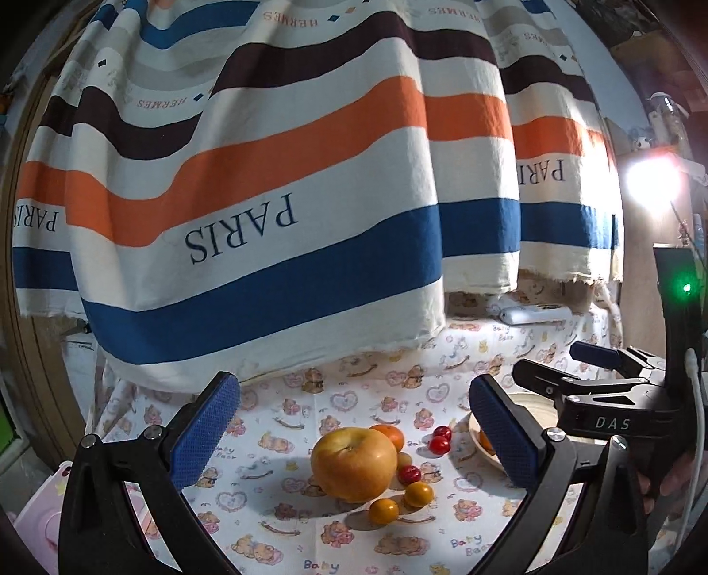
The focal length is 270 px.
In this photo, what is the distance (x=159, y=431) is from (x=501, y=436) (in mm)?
112

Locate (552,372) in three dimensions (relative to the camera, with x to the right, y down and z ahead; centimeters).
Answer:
(12.3, 4.8, 13.0)

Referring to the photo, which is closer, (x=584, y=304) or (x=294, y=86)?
(x=294, y=86)

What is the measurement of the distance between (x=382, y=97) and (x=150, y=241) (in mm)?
281

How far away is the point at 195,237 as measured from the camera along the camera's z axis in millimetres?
232

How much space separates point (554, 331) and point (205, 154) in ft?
1.764

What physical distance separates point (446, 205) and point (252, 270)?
22.3cm

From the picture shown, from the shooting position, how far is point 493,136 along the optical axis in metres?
0.247

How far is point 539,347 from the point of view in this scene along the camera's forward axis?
359 millimetres

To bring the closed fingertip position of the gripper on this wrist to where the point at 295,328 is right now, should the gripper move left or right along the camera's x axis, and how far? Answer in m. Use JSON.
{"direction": "left", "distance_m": 0.055}

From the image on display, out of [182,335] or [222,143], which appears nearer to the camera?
[222,143]

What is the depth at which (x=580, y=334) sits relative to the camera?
374 millimetres

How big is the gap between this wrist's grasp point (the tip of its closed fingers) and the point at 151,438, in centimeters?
9.6

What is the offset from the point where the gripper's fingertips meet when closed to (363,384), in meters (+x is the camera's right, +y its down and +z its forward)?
(0.014, 0.078, 0.202)

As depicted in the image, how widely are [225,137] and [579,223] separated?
462mm

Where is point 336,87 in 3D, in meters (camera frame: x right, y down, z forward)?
(-0.018, -0.225, 0.232)

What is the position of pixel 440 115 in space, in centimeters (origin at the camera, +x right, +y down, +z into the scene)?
(10.4, -21.2, 25.8)

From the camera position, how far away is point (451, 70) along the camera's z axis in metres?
0.238

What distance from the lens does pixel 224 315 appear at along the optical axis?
253 mm

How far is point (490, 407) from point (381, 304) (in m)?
0.156

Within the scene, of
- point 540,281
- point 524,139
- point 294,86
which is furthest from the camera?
point 540,281

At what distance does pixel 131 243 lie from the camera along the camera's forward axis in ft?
0.769

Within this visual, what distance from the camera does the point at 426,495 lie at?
0.669 feet

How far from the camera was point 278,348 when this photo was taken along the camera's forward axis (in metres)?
0.255

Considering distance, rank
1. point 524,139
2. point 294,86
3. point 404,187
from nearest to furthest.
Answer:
point 404,187 < point 294,86 < point 524,139

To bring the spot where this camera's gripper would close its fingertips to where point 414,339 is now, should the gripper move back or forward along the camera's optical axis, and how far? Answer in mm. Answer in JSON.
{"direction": "forward", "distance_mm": 91}
